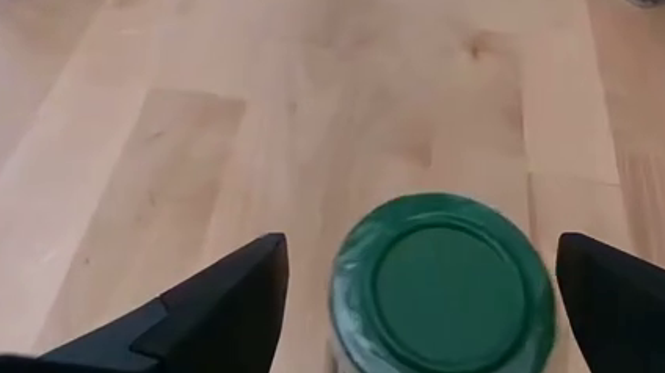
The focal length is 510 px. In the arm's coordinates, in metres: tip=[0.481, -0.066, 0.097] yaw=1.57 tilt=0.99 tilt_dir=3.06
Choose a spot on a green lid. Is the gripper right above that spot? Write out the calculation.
Green lid: pixel (443, 298)
Where the gripper would land: (419, 262)
Offset right in the image: about 0.002 m
Offset up in the image: about -0.013 m
Image right, in the arm's axes = (cos(yaw), sin(yaw)) = (cos(1.57), sin(1.57)) = (0.001, 1.000)
Image up, in the arm's axes = (-sin(yaw), cos(yaw)) = (-1.000, 0.001)
Move = offset right * image right + offset up * image up = 0.002 * (0.001, 1.000) + (-0.013) * (-1.000, 0.001) = (0.013, 0.002) m
New position = tip + move = (0.481, -0.066) + (0.013, 0.002) = (0.494, -0.064) m
Length of the move = sqrt(0.013^2 + 0.002^2) = 0.013 m
Lined up (within 0.02 m)? 0.013 < 0.02, so yes
